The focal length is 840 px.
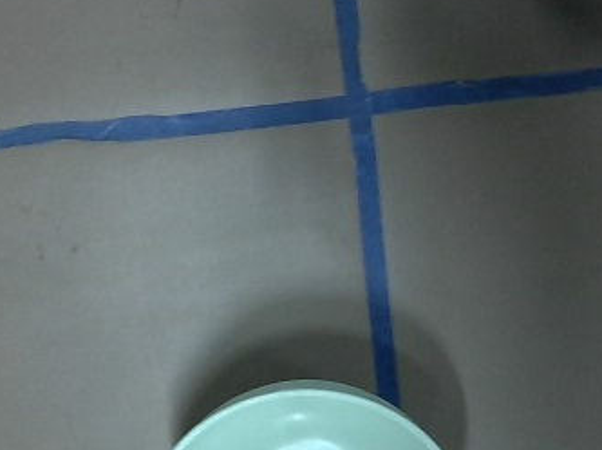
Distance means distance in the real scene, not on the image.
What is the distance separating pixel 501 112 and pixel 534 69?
0.075ft

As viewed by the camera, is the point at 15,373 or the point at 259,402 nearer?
the point at 259,402

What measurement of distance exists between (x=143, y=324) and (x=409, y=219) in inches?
5.07

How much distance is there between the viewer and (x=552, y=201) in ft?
1.212

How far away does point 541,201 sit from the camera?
0.369 meters

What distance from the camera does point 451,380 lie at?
1.266ft

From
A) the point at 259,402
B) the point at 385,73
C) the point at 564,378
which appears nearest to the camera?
the point at 259,402

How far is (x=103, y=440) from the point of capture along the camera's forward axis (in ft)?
1.290

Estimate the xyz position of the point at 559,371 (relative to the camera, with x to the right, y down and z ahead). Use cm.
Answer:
(12.0, 6.8, 38.4)

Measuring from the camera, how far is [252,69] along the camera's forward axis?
0.360 meters

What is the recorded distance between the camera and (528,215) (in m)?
0.371

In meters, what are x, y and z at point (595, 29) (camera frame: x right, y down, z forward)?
(0.127, -0.084, 0.355)

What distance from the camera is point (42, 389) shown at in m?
0.389

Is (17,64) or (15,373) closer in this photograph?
(17,64)

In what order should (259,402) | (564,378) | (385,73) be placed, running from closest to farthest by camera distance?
(259,402) → (385,73) → (564,378)

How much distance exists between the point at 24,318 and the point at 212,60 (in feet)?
0.471

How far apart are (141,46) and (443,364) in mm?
195

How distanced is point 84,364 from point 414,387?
152mm

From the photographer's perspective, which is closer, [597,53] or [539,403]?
[597,53]

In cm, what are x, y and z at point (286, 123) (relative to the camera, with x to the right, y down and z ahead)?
(-0.6, -4.4, 36.5)

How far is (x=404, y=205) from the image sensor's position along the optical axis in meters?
0.371

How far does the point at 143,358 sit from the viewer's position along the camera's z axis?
38.6cm

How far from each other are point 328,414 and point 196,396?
6.3 centimetres
